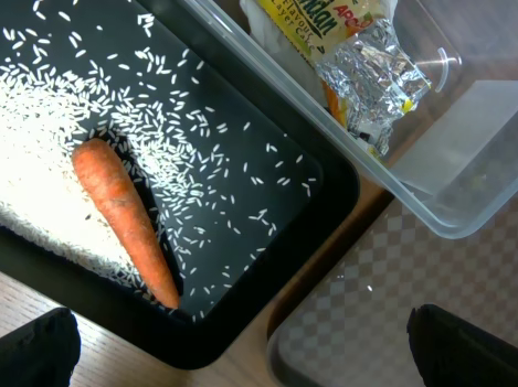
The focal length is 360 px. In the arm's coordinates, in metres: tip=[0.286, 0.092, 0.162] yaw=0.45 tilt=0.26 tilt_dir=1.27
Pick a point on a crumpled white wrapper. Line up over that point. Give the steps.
Crumpled white wrapper: at (349, 55)
Where the gripper would land: (197, 183)
Gap right in the picture ≈ 0.091 m
Gap up in the picture ≈ 0.085 m
Picture right, in the arm's axes = (cos(yaw), sin(yaw)) = (cos(0.45), sin(0.45)) = (0.900, 0.435)
Picture up, in the arm's axes = (-sin(yaw), cos(yaw)) = (-0.435, 0.900)
Move = gap right × picture right + gap up × picture up = 0.091 × (0.900, 0.435) + 0.085 × (-0.435, 0.900) = (0.045, 0.116) m
Goal = tip + move = (0.286, 0.092) + (0.045, 0.116) = (0.331, 0.208) m
Length of the move = √(0.045² + 0.116²) = 0.124 m
Lined up already (within 0.02 m)? 0.124 ≥ 0.02, so no
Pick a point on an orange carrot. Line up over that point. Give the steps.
Orange carrot: at (123, 222)
Where the gripper would land: (197, 183)
Gap right in the picture ≈ -0.050 m
Gap up in the picture ≈ -0.019 m
Picture right, in the arm's axes = (cos(yaw), sin(yaw)) = (cos(0.45), sin(0.45)) = (0.900, 0.435)
Picture up, in the arm's axes = (-sin(yaw), cos(yaw)) = (-0.435, 0.900)
Move = gap right × picture right + gap up × picture up = -0.050 × (0.900, 0.435) + (-0.019) × (-0.435, 0.900) = (-0.037, -0.039) m
Goal = tip + move = (0.286, 0.092) + (-0.037, -0.039) = (0.249, 0.053) m
Length of the move = √((-0.037)² + (-0.039)²) = 0.054 m
Lined up already (within 0.02 m)? 0.054 ≥ 0.02, so no
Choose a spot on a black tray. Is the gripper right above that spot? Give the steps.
Black tray: at (250, 309)
Where the gripper would land: (197, 183)
Gap right in the picture ≈ 0.036 m
Gap up in the picture ≈ -0.095 m
Picture right, in the arm's axes = (cos(yaw), sin(yaw)) = (cos(0.45), sin(0.45)) = (0.900, 0.435)
Picture up, in the arm's axes = (-sin(yaw), cos(yaw)) = (-0.435, 0.900)
Move = gap right × picture right + gap up × picture up = 0.036 × (0.900, 0.435) + (-0.095) × (-0.435, 0.900) = (0.074, -0.070) m
Goal = tip + move = (0.286, 0.092) + (0.074, -0.070) = (0.360, 0.022) m
Length of the move = √(0.074² + (-0.070)²) = 0.102 m
Lined up (within 0.02 m)? 0.102 ≥ 0.02, so no
